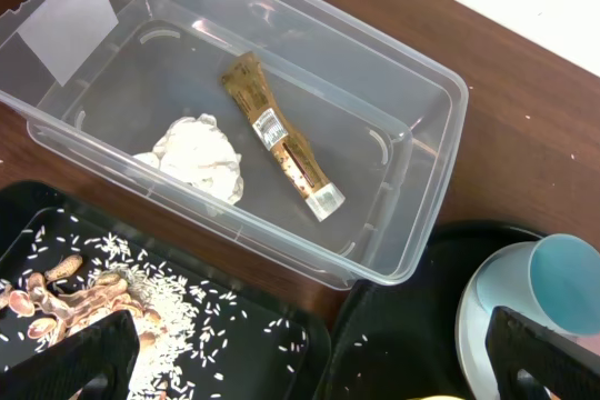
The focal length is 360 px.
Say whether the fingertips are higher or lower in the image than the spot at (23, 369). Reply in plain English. In the image, the fingertips appear higher than the spot at (23, 369).
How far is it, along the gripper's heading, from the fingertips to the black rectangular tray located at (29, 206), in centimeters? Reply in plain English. Along where the gripper points, the separation between its tips and the black rectangular tray located at (29, 206) is 18.0 cm.
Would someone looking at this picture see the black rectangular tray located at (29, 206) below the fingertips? No.
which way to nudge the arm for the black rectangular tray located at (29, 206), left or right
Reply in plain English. The side of the gripper that the black rectangular tray located at (29, 206) is on is the left.
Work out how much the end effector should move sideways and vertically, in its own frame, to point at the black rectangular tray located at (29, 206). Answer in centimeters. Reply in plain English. The in-plane displacement from the gripper axis to the black rectangular tray located at (29, 206) amounts to 22.5 cm to the left and 5.6 cm down.
